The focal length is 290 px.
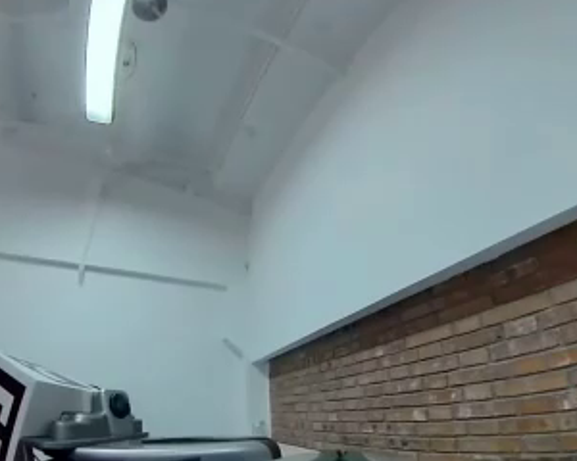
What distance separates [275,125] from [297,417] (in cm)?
233.7

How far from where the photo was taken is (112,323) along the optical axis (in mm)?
2131

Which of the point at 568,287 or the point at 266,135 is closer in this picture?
the point at 568,287

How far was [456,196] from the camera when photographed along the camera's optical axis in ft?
3.002

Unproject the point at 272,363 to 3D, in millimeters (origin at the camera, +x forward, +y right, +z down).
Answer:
(2269, -164, 1097)

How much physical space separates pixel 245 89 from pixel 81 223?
1.793 meters

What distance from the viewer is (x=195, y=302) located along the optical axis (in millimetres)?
2495

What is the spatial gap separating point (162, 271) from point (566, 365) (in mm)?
2755

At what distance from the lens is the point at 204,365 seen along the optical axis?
2.216m

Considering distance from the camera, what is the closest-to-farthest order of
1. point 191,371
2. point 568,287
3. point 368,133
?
point 568,287 → point 368,133 → point 191,371

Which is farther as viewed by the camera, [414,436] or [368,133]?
[368,133]

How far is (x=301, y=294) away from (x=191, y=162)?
1.939 meters

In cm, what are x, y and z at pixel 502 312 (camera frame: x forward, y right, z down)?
(75.7, 68.8, 23.2)

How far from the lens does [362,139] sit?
1581mm

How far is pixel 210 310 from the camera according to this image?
8.251 ft

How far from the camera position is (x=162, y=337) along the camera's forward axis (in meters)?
2.221

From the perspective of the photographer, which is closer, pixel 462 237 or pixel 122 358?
pixel 462 237

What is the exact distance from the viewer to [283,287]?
2.009m

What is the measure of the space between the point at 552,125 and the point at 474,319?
67.7 cm

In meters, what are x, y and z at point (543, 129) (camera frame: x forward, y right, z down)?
(0.680, 0.716, -0.349)

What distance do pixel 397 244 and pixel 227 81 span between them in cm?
199.2

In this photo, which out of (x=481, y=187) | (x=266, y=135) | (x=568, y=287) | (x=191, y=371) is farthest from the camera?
(x=266, y=135)

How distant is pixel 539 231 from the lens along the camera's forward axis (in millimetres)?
656
